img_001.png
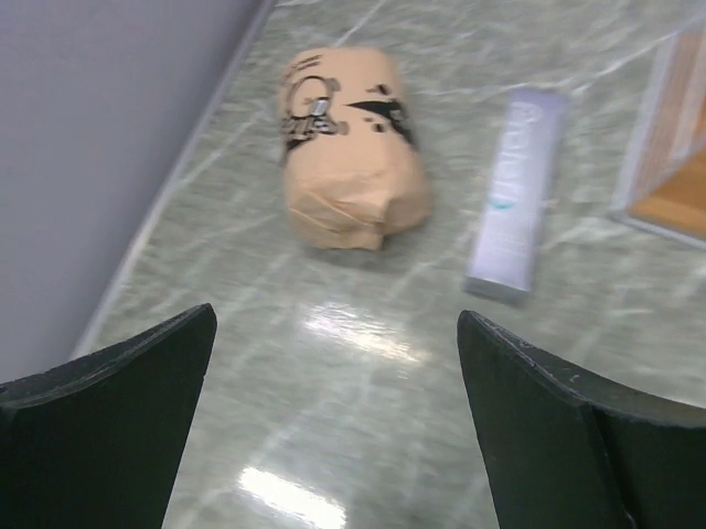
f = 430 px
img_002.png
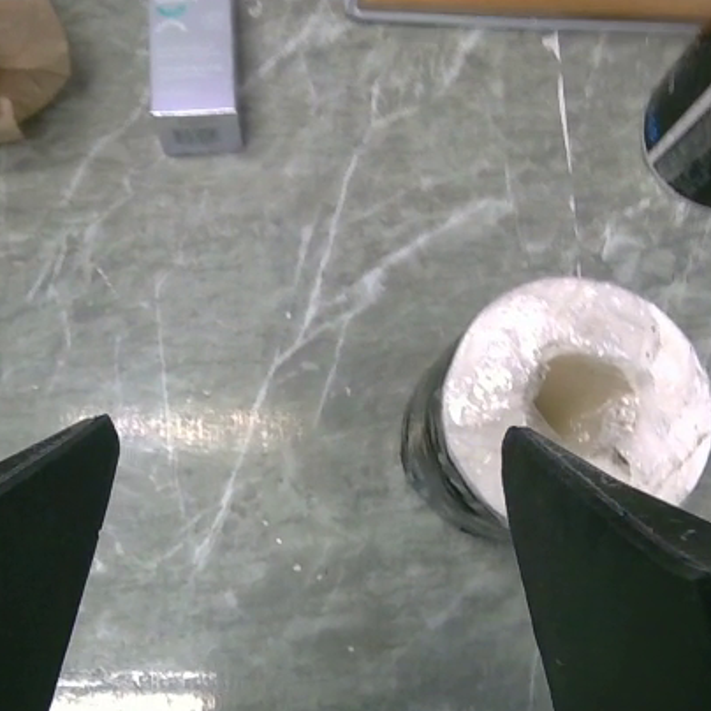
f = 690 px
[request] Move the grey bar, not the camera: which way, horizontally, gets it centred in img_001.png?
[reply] Left.
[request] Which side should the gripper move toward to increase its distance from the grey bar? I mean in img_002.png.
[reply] Right.
